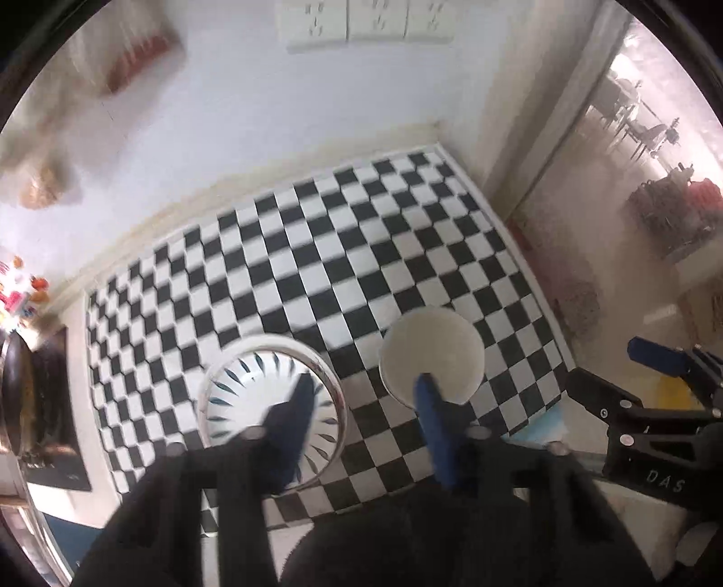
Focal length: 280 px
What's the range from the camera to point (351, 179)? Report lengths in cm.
43.8cm

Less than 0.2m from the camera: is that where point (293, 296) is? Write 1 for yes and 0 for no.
0

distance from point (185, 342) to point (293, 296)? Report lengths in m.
0.184m

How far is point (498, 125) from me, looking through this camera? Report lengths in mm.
338mm

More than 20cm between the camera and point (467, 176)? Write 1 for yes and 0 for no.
1

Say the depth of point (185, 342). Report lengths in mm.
352mm

